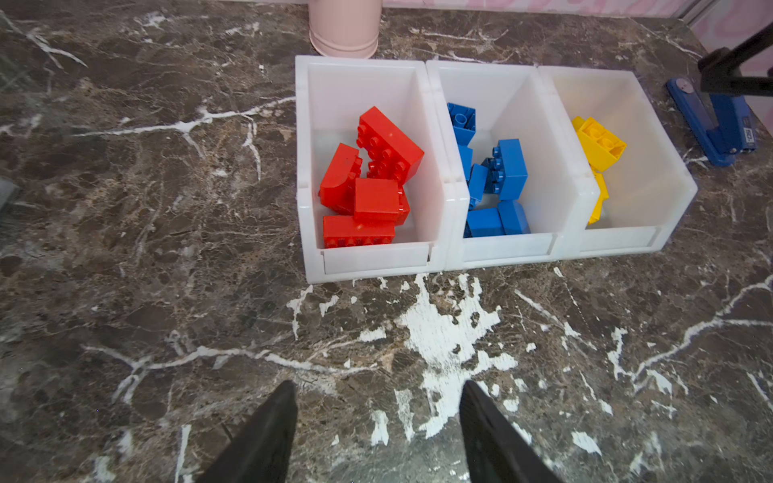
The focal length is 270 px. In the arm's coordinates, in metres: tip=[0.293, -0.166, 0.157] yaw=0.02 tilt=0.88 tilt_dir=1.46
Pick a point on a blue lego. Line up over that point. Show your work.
Blue lego: at (463, 114)
Where the gripper would land: (348, 379)
Error right in the picture ≈ 0.113 m
Error up in the picture ≈ 0.240 m
Picture right, in the arm's axes = (cos(yaw), sin(yaw)) = (cos(0.02), sin(0.02)) = (1.000, 0.020)
Picture up, in the arm's axes = (-sin(yaw), cos(yaw)) = (-0.020, 1.000)
Move = error right × picture right + error up × picture up = 0.113 × (1.000, 0.020) + 0.240 × (-0.020, 1.000) = (0.108, 0.242) m
New position = tip + move = (0.293, -0.166) + (0.108, 0.242) = (0.401, 0.076) m
Length of the move = √(0.108² + 0.242²) = 0.265 m
Lined up before the move (within 0.02 m)? 0.265 ≥ 0.02, so no
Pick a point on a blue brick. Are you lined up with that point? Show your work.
Blue brick: at (476, 183)
Where the gripper would land: (348, 379)
Error right in the picture ≈ 0.120 m
Error up in the picture ≈ 0.166 m
Picture right, in the arm's axes = (cos(yaw), sin(yaw)) = (cos(0.02), sin(0.02)) = (1.000, 0.020)
Picture up, in the arm's axes = (-sin(yaw), cos(yaw)) = (-0.020, 1.000)
Move = error right × picture right + error up × picture up = 0.120 × (1.000, 0.020) + 0.166 × (-0.020, 1.000) = (0.117, 0.168) m
New position = tip + move = (0.293, -0.166) + (0.117, 0.168) = (0.410, 0.002) m
Length of the move = √(0.117² + 0.168²) = 0.205 m
Lined up (within 0.02 m)? 0.205 ≥ 0.02, so no
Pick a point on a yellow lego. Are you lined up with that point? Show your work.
Yellow lego: at (602, 145)
Where the gripper would land: (348, 379)
Error right in the picture ≈ 0.268 m
Error up in the picture ≈ 0.215 m
Picture right, in the arm's axes = (cos(yaw), sin(yaw)) = (cos(0.02), sin(0.02)) = (1.000, 0.020)
Picture up, in the arm's axes = (-sin(yaw), cos(yaw)) = (-0.020, 1.000)
Move = error right × picture right + error up × picture up = 0.268 × (1.000, 0.020) + 0.215 × (-0.020, 1.000) = (0.264, 0.220) m
New position = tip + move = (0.293, -0.166) + (0.264, 0.220) = (0.557, 0.054) m
Length of the move = √(0.264² + 0.220²) = 0.344 m
Lined up (within 0.02 m)? 0.344 ≥ 0.02, so no
